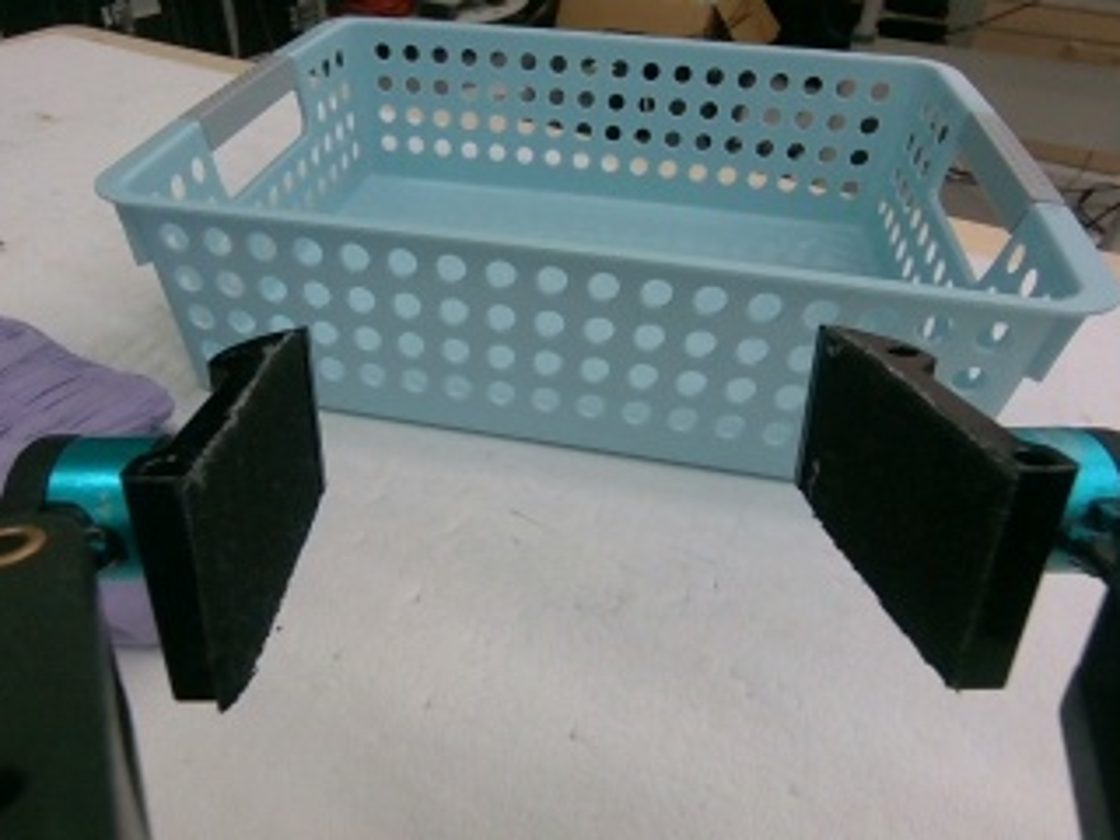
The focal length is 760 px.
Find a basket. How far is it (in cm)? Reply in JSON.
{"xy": [565, 222], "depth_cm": 38.4}
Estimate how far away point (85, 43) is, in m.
0.63
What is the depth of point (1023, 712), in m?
0.19
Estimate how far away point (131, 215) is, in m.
0.24
